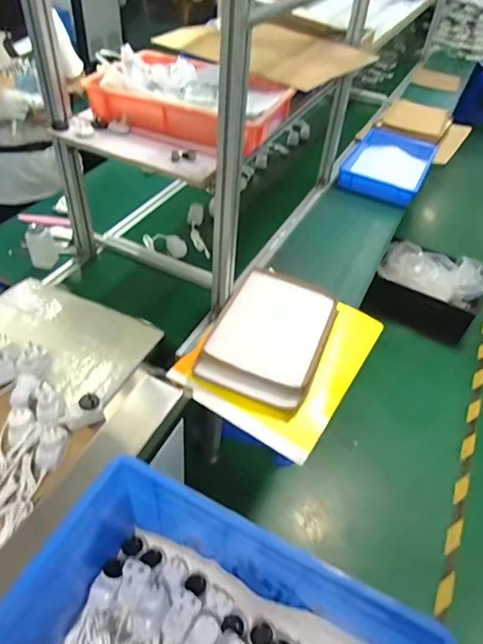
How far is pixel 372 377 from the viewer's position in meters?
1.973

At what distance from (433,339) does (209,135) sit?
5.097 feet

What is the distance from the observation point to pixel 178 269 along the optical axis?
1.260 metres

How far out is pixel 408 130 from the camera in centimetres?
196.4

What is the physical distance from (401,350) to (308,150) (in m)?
0.980

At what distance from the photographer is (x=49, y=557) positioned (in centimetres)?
65.5

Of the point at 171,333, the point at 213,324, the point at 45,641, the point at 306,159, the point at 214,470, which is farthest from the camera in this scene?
the point at 306,159

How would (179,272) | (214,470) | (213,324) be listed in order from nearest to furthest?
(213,324) → (179,272) → (214,470)

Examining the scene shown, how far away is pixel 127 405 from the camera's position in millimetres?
1651

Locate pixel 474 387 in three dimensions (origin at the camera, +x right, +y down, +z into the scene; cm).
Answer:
(107.8, 30.4, 209.8)

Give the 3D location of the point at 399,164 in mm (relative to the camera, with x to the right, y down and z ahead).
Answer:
(639, -639, 1840)

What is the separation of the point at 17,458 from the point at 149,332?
0.394 metres

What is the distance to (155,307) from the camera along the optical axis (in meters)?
1.484

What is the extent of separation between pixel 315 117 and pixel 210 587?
1.820m

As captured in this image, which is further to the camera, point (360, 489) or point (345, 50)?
point (360, 489)

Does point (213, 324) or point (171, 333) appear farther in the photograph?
point (171, 333)

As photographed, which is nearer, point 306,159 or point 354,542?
point 354,542

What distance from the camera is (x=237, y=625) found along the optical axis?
0.754m

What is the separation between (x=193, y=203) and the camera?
1.454 meters

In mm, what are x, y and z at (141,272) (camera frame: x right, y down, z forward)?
(-315, -156, 1423)

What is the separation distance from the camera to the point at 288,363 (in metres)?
1.053

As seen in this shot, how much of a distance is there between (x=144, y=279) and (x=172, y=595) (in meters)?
0.911

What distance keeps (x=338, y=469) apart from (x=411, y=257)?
3.546ft
